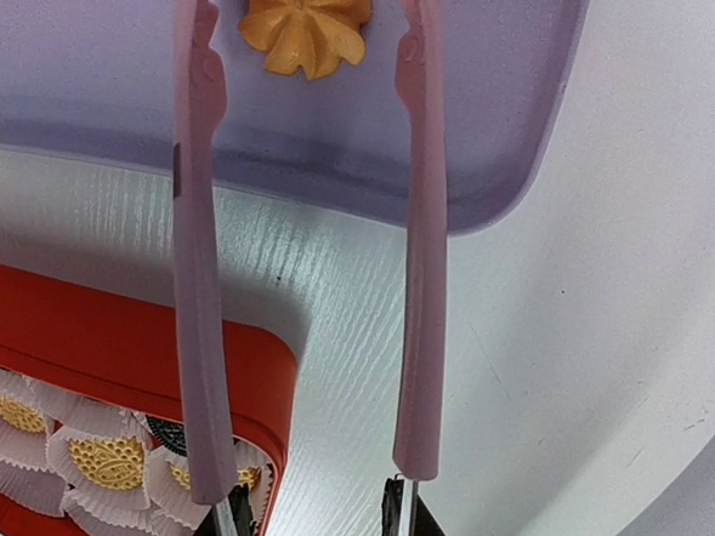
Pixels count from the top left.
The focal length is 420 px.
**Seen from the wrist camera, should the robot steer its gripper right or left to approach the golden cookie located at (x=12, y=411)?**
left

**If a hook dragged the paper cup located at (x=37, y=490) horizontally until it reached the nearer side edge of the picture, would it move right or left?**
left

